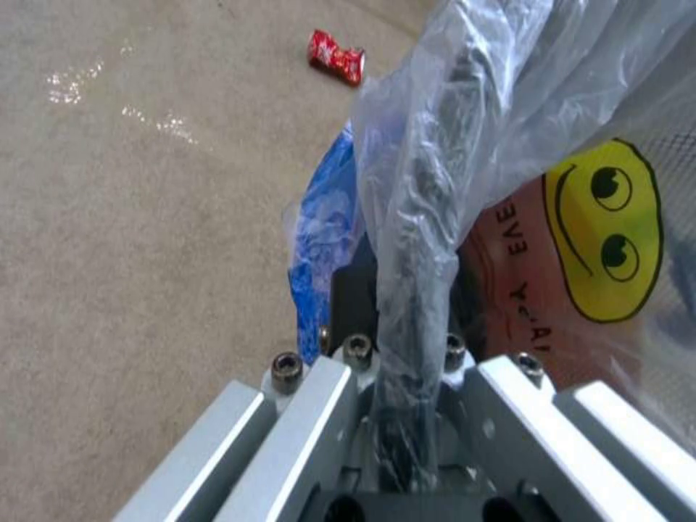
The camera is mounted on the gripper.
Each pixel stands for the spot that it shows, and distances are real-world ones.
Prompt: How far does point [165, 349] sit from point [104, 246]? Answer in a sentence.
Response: My estimate is 13.1 centimeters.

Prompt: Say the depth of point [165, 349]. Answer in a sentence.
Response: Point [165, 349] sits about 39.9 centimeters away.

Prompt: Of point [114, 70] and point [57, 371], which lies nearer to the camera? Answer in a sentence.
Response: Point [57, 371] sits closer.

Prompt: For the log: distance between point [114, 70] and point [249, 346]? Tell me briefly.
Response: Around 43.0 centimeters.

